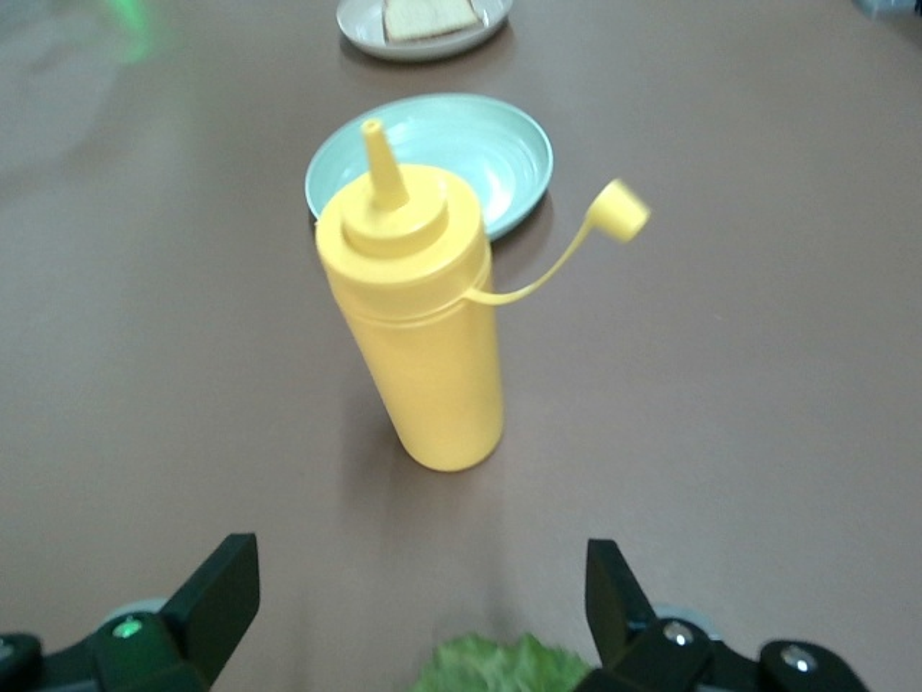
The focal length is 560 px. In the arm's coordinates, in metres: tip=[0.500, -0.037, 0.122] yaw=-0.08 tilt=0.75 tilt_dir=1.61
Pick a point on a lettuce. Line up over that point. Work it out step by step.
Lettuce: pixel (468, 663)
Going straight down, the gripper lands at: (472, 627)
Error right in the picture ≈ -0.001 m
Error up in the picture ≈ -0.017 m
Picture right, in the arm's axes = (cos(yaw), sin(yaw)) = (cos(-0.08), sin(-0.08)) = (0.997, -0.080)
Picture up, in the arm's axes = (-sin(yaw), cos(yaw)) = (0.080, 0.997)
Move = error right * picture right + error up * picture up = -0.001 * (0.997, -0.080) + (-0.017) * (0.080, 0.997) = (-0.002, -0.017) m
Goal = tip + move = (0.500, -0.037) + (-0.002, -0.017) = (0.498, -0.054) m
Distance to move = sqrt((-0.002)^2 + (-0.017)^2) = 0.017 m
Lined up before moving (within 0.02 m)? 0.017 < 0.02, so yes
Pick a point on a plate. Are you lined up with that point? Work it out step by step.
Plate: pixel (479, 137)
Going straight down, the gripper lands at: (472, 627)
Error right in the picture ≈ 0.018 m
Error up in the picture ≈ 0.388 m
Picture right, in the arm's axes = (cos(yaw), sin(yaw)) = (cos(-0.08), sin(-0.08)) = (0.997, -0.080)
Picture up, in the arm's axes = (-sin(yaw), cos(yaw)) = (0.080, 0.997)
Move = error right * picture right + error up * picture up = 0.018 * (0.997, -0.080) + 0.388 * (0.080, 0.997) = (0.049, 0.385) m
Goal = tip + move = (0.500, -0.037) + (0.049, 0.385) = (0.549, 0.348) m
Distance to move = sqrt(0.049^2 + 0.385^2) = 0.388 m
Lined up (within 0.02 m)? 0.388 >= 0.02, so no
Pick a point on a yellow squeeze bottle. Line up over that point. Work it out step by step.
Yellow squeeze bottle: pixel (401, 238)
Going straight down, the gripper lands at: (472, 627)
Error right in the picture ≈ -0.003 m
Error up in the picture ≈ 0.088 m
Picture right, in the arm's axes = (cos(yaw), sin(yaw)) = (cos(-0.08), sin(-0.08)) = (0.997, -0.080)
Picture up, in the arm's axes = (-sin(yaw), cos(yaw)) = (0.080, 0.997)
Move = error right * picture right + error up * picture up = -0.003 * (0.997, -0.080) + 0.088 * (0.080, 0.997) = (0.004, 0.088) m
Goal = tip + move = (0.500, -0.037) + (0.004, 0.088) = (0.504, 0.051) m
Distance to move = sqrt(0.004^2 + 0.088^2) = 0.088 m
Lined up before moving (within 0.02 m)? 0.088 >= 0.02, so no
